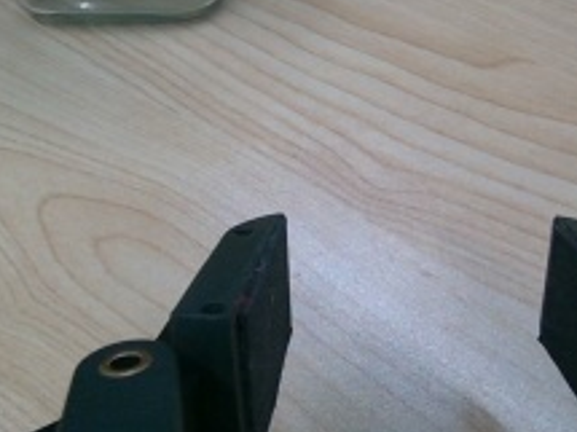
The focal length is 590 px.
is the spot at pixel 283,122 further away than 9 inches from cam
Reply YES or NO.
NO

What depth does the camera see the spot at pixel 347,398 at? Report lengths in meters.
around 0.121 meters

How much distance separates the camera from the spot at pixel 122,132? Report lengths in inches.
around 6.9 inches

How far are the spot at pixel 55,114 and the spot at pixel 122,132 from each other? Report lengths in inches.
around 0.9 inches

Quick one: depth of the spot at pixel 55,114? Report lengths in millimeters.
around 182 millimeters

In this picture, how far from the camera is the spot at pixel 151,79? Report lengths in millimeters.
around 189 millimeters

